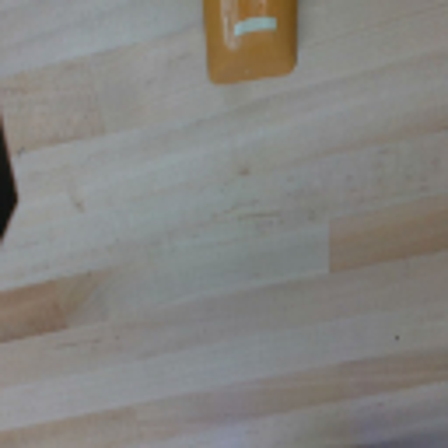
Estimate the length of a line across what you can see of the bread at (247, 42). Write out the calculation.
True span ≈ 4.5 cm
Opposite edges: (208, 42), (295, 42)
Span in the image = 295 - 208 = 87 px
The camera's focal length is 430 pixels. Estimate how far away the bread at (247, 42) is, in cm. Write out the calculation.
Depth = focal length × true span / span in the image = 430 × 4.5 / 87 = 22.2 cm
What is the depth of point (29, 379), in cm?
35.0
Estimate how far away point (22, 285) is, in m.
0.31
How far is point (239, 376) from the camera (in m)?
0.36
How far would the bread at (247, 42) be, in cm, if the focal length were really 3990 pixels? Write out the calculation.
Depth = focal length × true span / span in the image = 3990 × 4.5 / 87 = 206.4 cm
